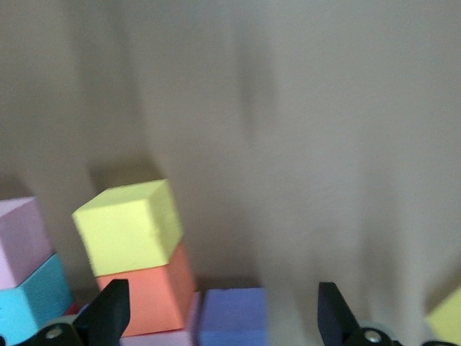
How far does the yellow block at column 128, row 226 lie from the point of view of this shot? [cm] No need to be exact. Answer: 25 centimeters
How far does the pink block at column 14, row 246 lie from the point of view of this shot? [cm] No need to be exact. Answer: 28 centimeters
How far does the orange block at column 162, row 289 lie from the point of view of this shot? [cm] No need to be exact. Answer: 27 centimeters
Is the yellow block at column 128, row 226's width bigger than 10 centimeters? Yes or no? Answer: no
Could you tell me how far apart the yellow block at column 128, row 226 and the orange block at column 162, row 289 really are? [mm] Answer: 61 millimeters
